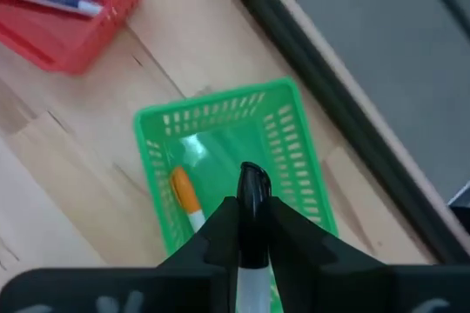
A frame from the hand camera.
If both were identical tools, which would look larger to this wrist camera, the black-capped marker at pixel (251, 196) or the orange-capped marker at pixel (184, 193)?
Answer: the black-capped marker
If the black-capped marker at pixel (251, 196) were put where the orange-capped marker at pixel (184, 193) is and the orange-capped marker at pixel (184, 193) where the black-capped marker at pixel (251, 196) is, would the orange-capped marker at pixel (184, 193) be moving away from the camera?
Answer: no
